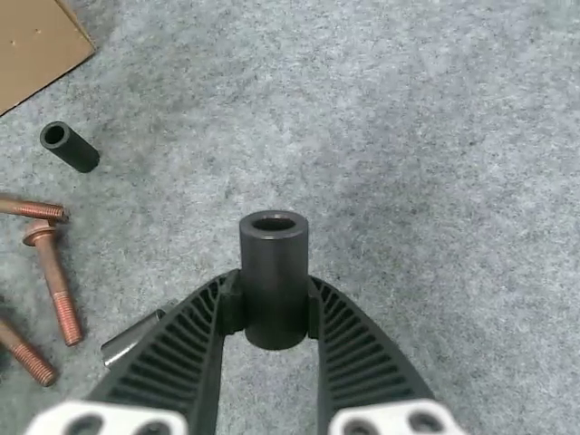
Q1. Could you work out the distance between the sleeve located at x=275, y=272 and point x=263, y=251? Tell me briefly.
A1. Straight-line distance, the sleeve located at x=275, y=272 to point x=263, y=251: 0.3 inches.

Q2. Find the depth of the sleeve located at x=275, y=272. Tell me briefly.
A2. The sleeve located at x=275, y=272 is at a depth of 4.4 inches.

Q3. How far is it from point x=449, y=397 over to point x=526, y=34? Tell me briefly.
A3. In the real scene, point x=449, y=397 and point x=526, y=34 are separated by 9.0 inches, point to point.

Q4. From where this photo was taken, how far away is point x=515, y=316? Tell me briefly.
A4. Point x=515, y=316 lies at roughly 8.2 inches from the camera.

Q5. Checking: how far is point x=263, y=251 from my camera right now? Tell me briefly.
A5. From the viewpoint of this photo, point x=263, y=251 is 4.3 inches away.

